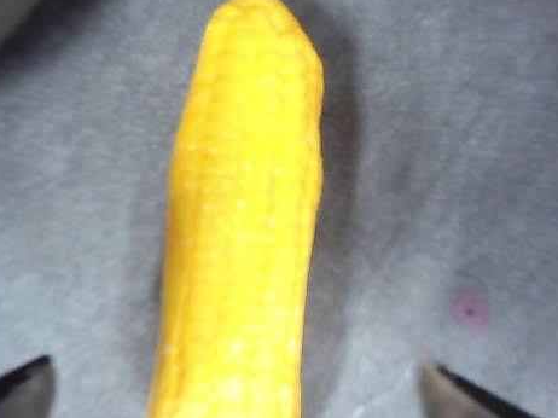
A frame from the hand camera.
The sideways and vertical offset from the gripper's axis to the yellow corn located at (245, 175) is 0.00 meters to the left and 0.05 meters up.
Relative to the camera, the yellow corn located at (245, 175) sits at a depth of 0.13 meters.
